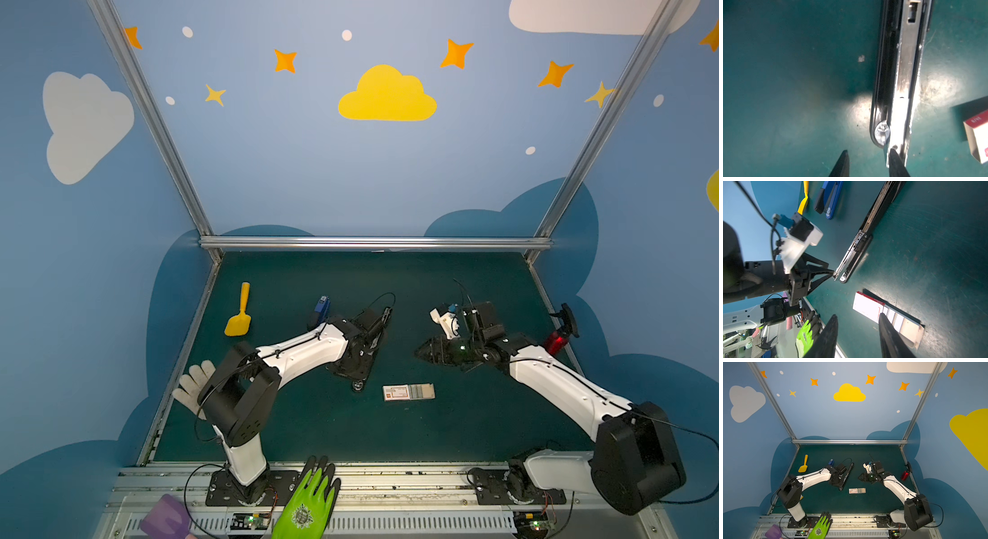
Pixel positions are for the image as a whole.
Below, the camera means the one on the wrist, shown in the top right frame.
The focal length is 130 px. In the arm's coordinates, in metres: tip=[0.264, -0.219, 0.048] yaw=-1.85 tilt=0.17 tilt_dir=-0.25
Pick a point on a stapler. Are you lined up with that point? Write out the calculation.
Stapler: pixel (907, 63)
Where the gripper would land: (867, 116)
Offset right in the image ≈ 0.029 m
Offset up in the image ≈ 0.056 m
Image right, in the arm's axes = (cos(yaw), sin(yaw)) = (cos(-1.85), sin(-1.85)) = (-0.276, -0.961)
Image up, in the arm's axes = (-sin(yaw), cos(yaw)) = (0.961, -0.276)
Move = offset right × image right + offset up × image up = 0.029 × (-0.276, -0.961) + 0.056 × (0.961, -0.276) = (0.046, -0.043) m
New position = tip + move = (0.264, -0.219) + (0.046, -0.043) = (0.310, -0.262) m
Length of the move = √(0.046² + (-0.043)²) = 0.063 m
Lined up (within 0.02 m)? 0.063 ≥ 0.02, so no
